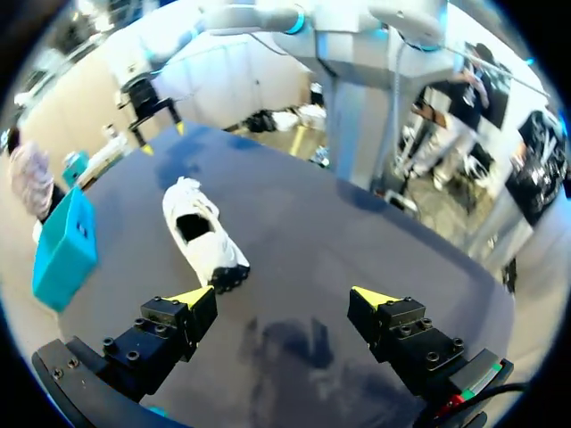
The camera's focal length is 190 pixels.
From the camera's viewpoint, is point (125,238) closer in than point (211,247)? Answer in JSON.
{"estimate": false}
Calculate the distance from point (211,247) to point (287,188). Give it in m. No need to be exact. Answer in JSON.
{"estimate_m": 0.26}
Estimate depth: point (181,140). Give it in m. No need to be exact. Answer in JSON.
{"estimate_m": 0.69}
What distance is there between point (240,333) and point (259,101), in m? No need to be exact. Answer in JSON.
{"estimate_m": 2.73}
